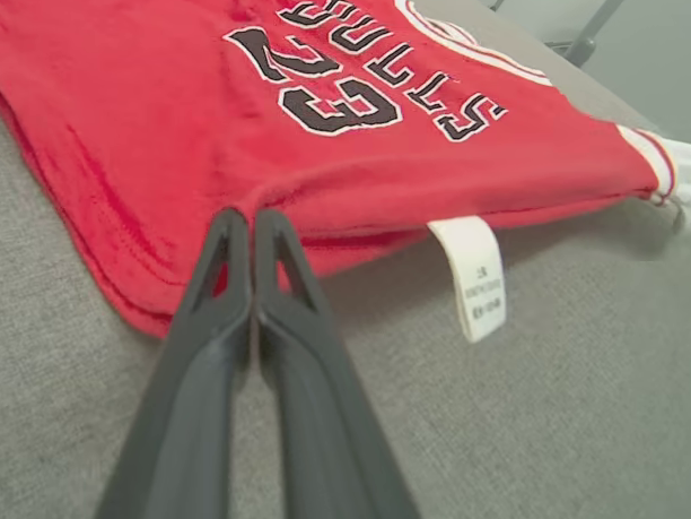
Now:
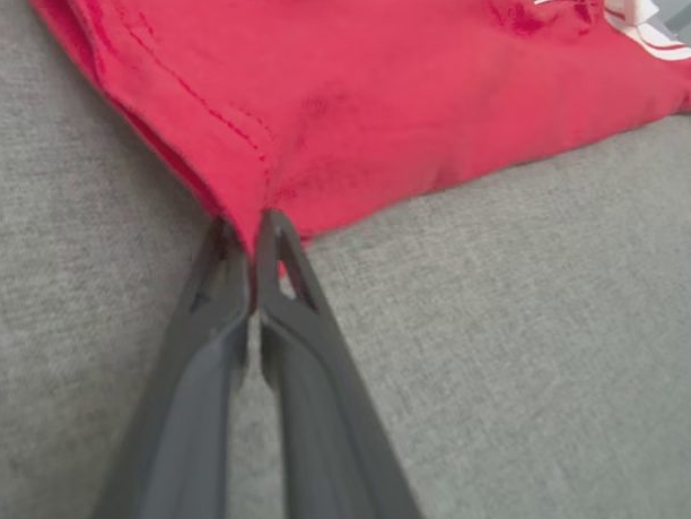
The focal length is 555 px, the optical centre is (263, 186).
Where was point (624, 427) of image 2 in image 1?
[500, 388]
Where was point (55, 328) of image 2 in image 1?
[53, 383]
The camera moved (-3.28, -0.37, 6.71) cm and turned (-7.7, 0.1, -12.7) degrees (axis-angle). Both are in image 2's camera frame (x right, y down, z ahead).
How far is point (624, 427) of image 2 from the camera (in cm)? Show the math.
Same point in image 1: (500, 388)
Lens distortion: too large to triangulate
Estimated depth: about 16.8 cm
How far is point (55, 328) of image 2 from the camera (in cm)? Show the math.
Same point in image 1: (53, 383)
Lens distortion: small
With the camera's turn undone = (53, 383) rotated by (7.7, -0.1, 12.7) degrees = (30, 254)
Shift in y = 254 - 328 = -74 px
Pixels from centre = 254 - 186 = 68 px
Depth = (focal length * move down - pixels from centre * move ahead) / shift = (555 * (-0.37) - 68 * 6.71) / (-74) = (-205.35 - 456.28) / (-74) = -661.63 / (-74) = 8.9 cm
